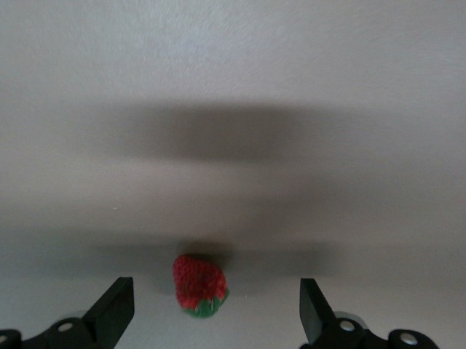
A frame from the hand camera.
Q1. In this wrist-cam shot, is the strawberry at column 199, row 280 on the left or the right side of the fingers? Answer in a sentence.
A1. Relative to my fingers, the strawberry at column 199, row 280 is on my left.

